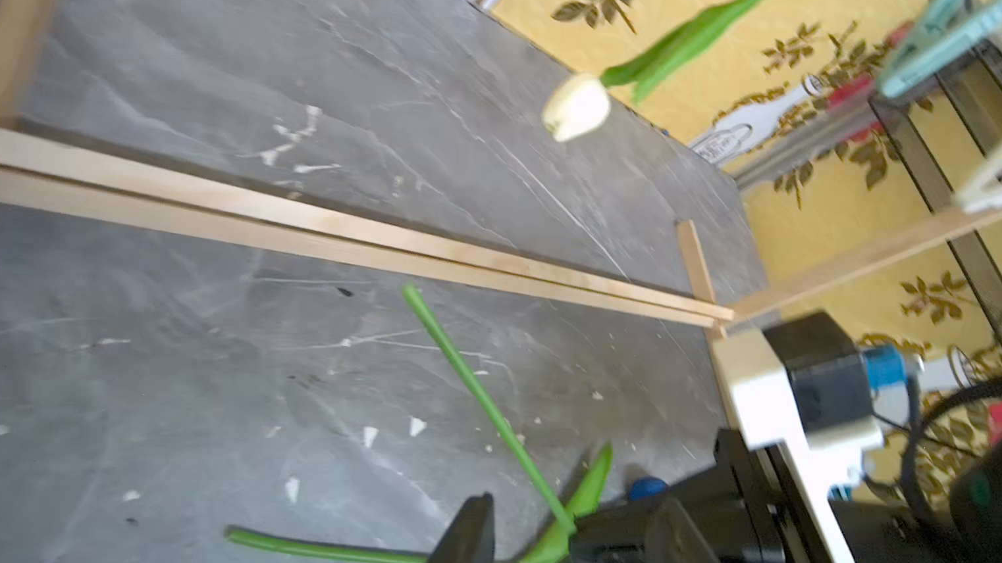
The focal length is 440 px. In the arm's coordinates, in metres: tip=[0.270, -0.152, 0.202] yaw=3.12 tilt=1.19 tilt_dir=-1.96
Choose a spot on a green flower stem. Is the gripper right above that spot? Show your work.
Green flower stem: at (241, 536)
Where the gripper would land: (300, 555)
Offset right in the picture ≈ -0.026 m
Offset up in the picture ≈ 0.006 m
Picture right, in the arm's axes = (cos(yaw), sin(yaw)) = (cos(3.12), sin(3.12)) = (-1.000, 0.022)
Picture up, in the arm's axes = (-sin(yaw), cos(yaw)) = (-0.022, -1.000)
Move = offset right × picture right + offset up × picture up = -0.026 × (-1.000, 0.022) + 0.006 × (-0.022, -1.000) = (0.026, -0.007) m
Target = tip + move = (0.270, -0.152) + (0.026, -0.007) = (0.296, -0.159) m
Distance to move = √(0.026² + (-0.007)²) = 0.027 m
Lined up (within 0.02 m)? 0.027 ≥ 0.02, so no
